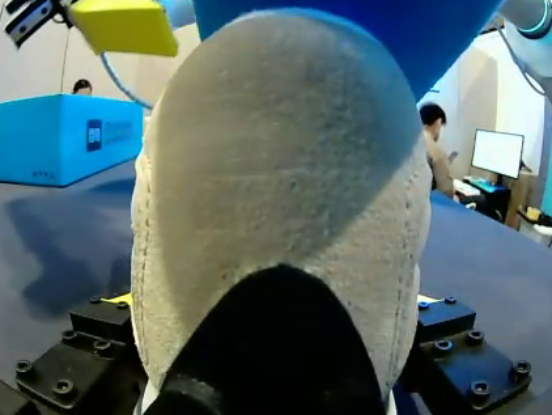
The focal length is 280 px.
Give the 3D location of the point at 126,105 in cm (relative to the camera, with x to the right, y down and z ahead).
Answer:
(-33.8, -22.1, 52.4)

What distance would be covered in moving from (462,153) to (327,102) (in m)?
2.764

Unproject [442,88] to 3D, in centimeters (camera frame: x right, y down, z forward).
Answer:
(144.5, -98.6, 190.2)

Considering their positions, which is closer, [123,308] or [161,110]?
[161,110]

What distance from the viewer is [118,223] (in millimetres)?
241

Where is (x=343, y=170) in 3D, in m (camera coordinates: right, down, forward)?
(0.013, -0.007, 0.054)

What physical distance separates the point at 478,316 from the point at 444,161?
1728mm

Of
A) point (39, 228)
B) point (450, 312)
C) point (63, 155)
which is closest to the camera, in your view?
point (450, 312)

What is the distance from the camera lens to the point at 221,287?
0.055 meters

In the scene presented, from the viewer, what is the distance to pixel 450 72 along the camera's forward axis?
1874 millimetres

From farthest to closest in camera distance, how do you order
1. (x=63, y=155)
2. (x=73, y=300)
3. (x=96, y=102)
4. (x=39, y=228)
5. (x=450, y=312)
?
1. (x=96, y=102)
2. (x=63, y=155)
3. (x=39, y=228)
4. (x=73, y=300)
5. (x=450, y=312)

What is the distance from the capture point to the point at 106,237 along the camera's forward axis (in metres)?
0.210

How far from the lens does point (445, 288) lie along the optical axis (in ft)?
0.554

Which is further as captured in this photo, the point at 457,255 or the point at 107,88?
the point at 107,88

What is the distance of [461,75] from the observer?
1.922 m

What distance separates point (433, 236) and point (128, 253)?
0.293 meters

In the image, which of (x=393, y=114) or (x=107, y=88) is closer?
(x=393, y=114)

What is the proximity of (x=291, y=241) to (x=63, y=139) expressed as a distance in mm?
418

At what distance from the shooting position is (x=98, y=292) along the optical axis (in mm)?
140

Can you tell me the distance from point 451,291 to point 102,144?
56.0 centimetres

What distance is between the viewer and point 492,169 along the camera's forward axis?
6.268ft

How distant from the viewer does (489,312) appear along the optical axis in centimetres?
13.4

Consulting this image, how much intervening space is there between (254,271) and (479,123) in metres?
3.015
